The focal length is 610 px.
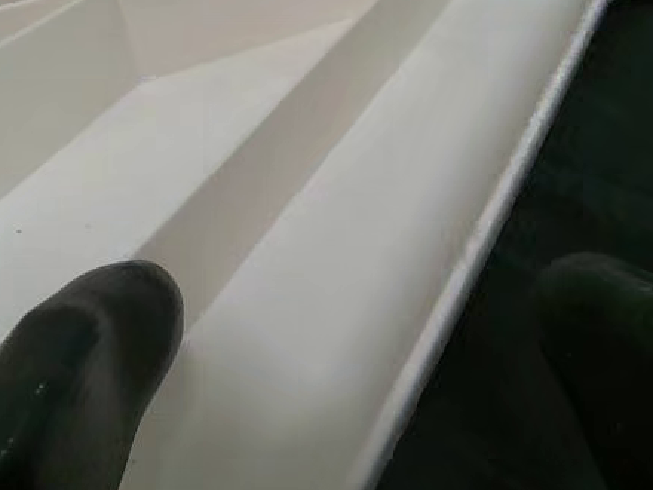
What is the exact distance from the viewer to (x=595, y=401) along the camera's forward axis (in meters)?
0.083

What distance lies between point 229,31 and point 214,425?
0.390 feet

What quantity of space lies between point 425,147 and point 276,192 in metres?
0.043

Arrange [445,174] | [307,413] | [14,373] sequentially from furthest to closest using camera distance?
[445,174] → [307,413] → [14,373]

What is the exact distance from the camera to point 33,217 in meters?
0.142

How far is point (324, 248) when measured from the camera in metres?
0.139

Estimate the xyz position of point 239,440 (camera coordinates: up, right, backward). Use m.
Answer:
(-0.035, -0.015, -0.107)

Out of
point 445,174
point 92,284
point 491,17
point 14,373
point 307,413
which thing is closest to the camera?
point 14,373

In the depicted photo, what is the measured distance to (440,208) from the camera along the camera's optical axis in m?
0.142

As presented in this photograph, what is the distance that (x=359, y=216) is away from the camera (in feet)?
0.473

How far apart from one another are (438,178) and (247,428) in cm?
7.7

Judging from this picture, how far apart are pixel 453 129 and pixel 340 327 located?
0.231 feet

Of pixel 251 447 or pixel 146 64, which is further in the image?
pixel 146 64

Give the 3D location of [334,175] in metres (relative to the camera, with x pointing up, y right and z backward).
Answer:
(0.017, 0.002, -0.154)

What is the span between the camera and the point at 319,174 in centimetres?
15.4

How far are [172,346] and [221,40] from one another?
11.5 cm

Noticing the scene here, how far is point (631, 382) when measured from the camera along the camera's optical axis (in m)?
0.078

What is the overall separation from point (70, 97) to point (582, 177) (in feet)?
0.451

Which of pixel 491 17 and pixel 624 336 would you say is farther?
pixel 491 17

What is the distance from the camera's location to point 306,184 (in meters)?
0.152

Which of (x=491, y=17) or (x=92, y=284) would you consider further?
(x=491, y=17)

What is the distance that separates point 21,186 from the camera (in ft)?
0.488

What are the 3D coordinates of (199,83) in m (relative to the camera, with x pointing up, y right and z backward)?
(0.046, -0.037, -0.174)
